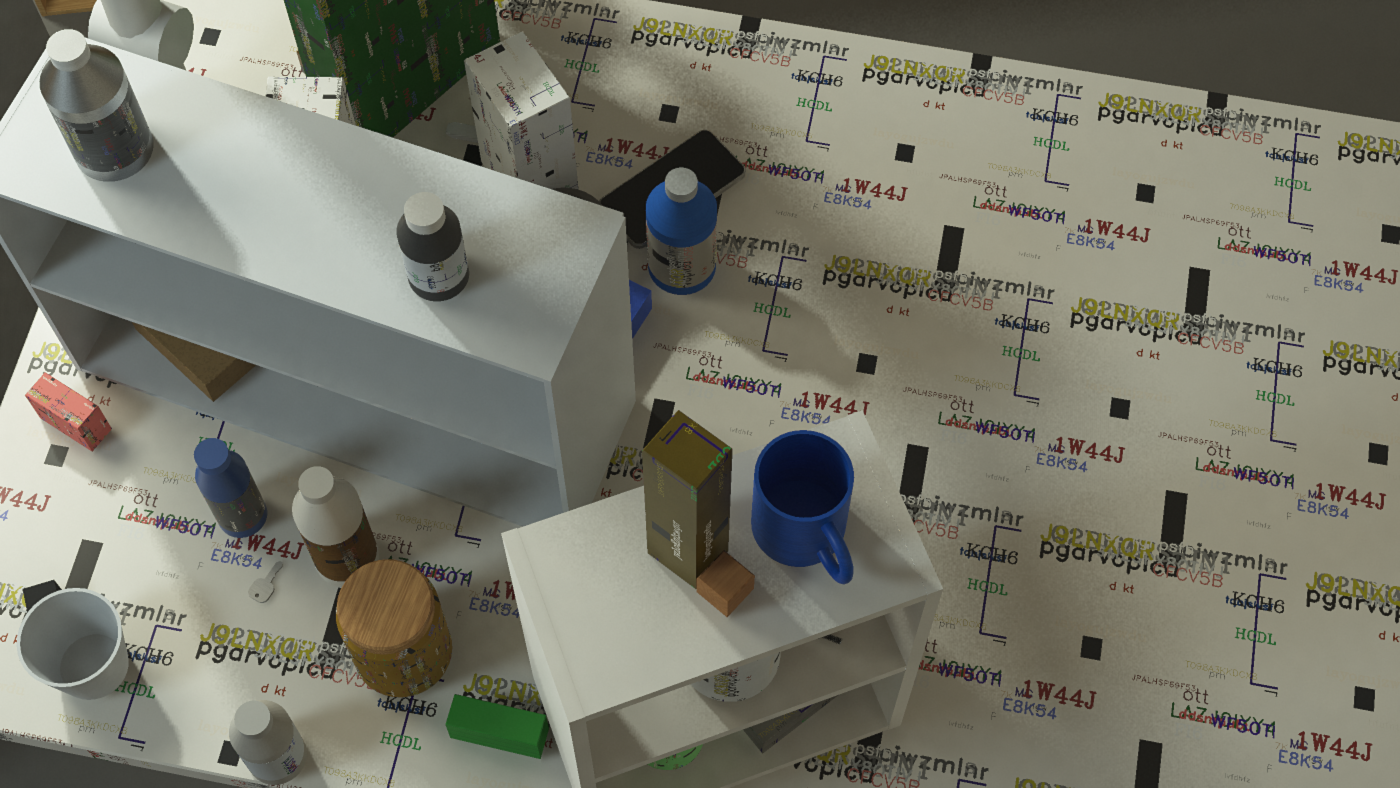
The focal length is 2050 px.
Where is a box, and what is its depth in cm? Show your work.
Position in the image: (68, 411)
Edge pixels: (31, 387), (105, 435)
Size in the image = sqrt((105 - 31)^2 + (435 - 387)^2) = 88 px
Real size ≈ 8.1 cm
Distance from the camera = focal length * real size / size in the image = 2050 * 8.1 / 88 = 188.7 cm
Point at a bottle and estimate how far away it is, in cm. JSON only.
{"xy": [229, 489], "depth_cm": 181.8}
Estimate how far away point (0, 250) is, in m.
2.470
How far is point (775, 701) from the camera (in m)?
1.655
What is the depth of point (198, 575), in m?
1.891
